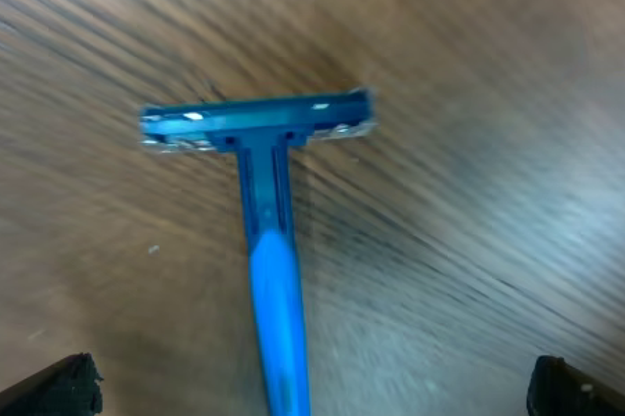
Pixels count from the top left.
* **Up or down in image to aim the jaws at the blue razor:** up
